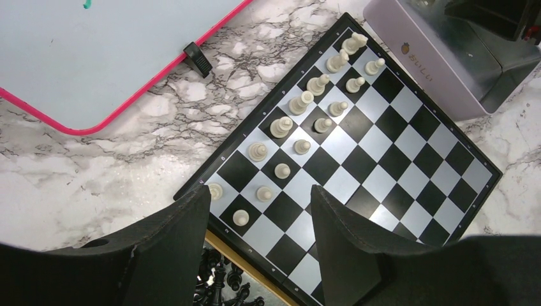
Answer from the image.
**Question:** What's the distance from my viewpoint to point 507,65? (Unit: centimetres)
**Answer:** 36.1 cm

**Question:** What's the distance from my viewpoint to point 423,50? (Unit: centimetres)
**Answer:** 30.7 cm

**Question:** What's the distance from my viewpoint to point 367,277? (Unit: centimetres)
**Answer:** 6.2 cm

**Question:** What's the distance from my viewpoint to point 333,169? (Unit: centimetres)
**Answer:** 30.3 cm

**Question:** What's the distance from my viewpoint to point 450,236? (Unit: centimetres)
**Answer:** 32.8 cm

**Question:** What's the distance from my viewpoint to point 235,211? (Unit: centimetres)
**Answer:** 28.1 cm

